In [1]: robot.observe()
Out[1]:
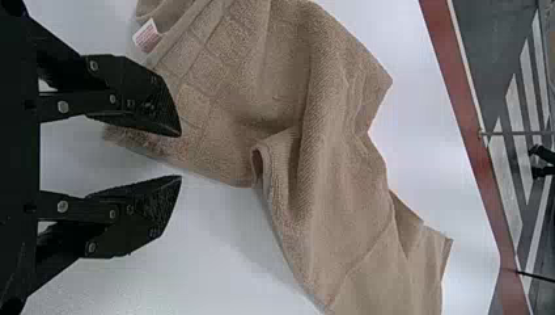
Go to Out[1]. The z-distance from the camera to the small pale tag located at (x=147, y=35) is 7.9 inches.
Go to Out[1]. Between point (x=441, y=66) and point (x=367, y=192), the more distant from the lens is point (x=441, y=66).
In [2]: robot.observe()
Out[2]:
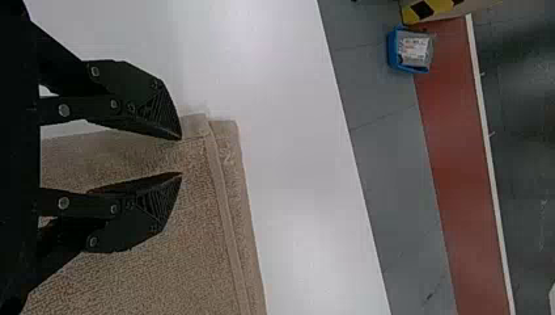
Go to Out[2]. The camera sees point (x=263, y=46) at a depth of 10.6 inches.
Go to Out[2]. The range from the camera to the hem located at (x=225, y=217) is 9.4 inches.
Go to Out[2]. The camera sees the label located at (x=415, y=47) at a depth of 62.7 inches.
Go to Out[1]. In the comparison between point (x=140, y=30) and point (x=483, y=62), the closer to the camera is point (x=140, y=30).
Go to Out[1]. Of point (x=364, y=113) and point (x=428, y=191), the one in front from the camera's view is point (x=364, y=113).
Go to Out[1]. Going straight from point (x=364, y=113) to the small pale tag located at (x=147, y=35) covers 9.4 inches.
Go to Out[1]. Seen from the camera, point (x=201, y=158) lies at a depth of 9.0 inches.
